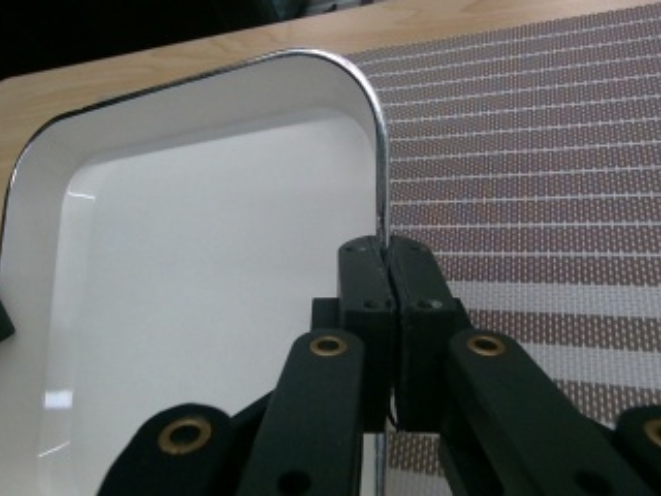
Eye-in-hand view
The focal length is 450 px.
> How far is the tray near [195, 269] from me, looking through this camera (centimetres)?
16.8 cm
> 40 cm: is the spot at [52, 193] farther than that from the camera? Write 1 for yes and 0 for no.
0
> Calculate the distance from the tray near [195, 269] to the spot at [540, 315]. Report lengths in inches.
4.9 in
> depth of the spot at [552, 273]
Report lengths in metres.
0.158 m
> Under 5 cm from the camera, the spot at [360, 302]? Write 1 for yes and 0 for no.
0
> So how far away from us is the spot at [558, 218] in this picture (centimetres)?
16.7 cm
